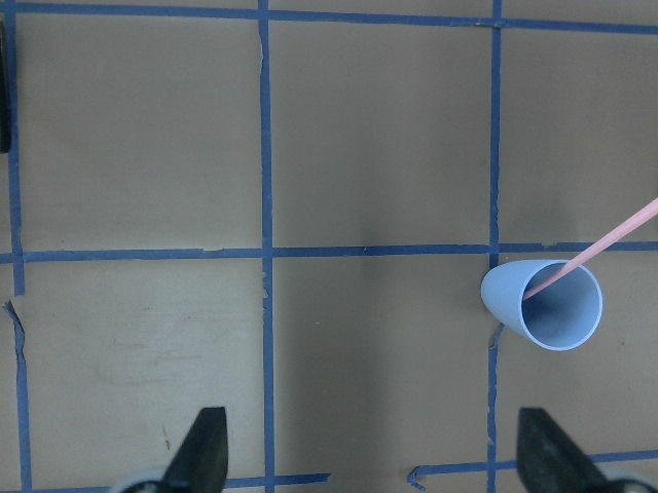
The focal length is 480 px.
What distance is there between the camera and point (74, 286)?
1.537 ft

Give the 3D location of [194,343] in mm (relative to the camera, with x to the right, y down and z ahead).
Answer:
(-139, 96, 483)

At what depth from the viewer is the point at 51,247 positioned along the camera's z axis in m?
0.465

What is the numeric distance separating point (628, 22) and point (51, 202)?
629 millimetres

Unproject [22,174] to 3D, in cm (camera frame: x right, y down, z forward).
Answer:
(-29.9, -7.2, 45.9)

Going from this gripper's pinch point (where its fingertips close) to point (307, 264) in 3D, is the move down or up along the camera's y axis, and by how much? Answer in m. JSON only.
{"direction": "up", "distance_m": 0.041}

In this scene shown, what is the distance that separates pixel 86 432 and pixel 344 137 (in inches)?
15.58

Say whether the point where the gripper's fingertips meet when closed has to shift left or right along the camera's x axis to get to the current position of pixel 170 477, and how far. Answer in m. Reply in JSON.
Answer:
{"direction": "left", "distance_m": 0.050}

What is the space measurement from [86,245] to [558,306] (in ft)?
1.522

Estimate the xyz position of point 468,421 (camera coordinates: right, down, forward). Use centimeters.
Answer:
(14.8, 18.8, 51.6)

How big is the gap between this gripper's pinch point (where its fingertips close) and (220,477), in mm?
51

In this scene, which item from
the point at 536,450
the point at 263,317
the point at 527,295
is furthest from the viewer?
the point at 263,317

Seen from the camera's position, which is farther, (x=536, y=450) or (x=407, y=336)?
(x=407, y=336)

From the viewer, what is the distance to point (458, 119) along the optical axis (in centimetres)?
50.0

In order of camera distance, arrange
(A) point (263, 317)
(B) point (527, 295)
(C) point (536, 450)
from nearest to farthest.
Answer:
(C) point (536, 450) < (B) point (527, 295) < (A) point (263, 317)

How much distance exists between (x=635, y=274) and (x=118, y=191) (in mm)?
557

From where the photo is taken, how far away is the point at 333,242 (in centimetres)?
49.3

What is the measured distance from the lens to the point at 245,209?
1.581ft

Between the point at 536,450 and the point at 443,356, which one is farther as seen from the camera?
the point at 443,356

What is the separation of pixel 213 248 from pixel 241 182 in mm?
72

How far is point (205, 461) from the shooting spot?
0.121 m

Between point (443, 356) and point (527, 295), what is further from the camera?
point (443, 356)

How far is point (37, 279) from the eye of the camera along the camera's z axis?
0.464m

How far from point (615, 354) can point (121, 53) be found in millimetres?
608

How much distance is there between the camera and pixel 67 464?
0.476 m

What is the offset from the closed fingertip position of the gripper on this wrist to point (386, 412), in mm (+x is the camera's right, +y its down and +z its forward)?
(45, 117, 346)

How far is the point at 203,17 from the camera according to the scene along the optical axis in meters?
0.469
